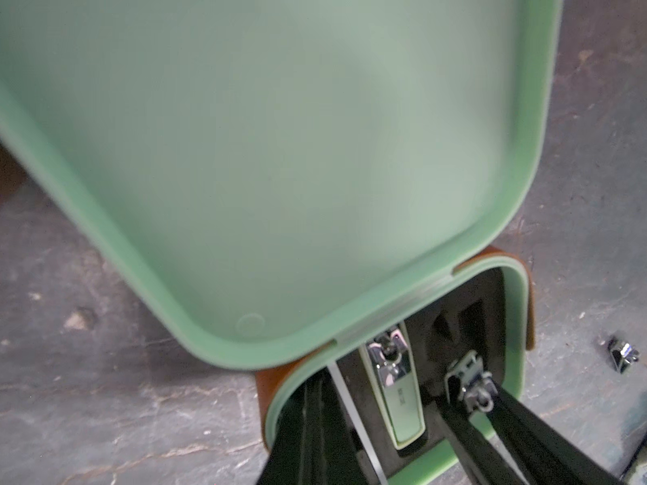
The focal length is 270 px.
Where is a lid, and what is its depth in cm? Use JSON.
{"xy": [286, 155], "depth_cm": 6.7}
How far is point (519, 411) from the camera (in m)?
0.088
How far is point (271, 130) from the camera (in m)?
0.064
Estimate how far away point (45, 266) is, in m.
0.066
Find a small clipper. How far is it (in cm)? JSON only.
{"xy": [385, 354], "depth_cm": 10.2}
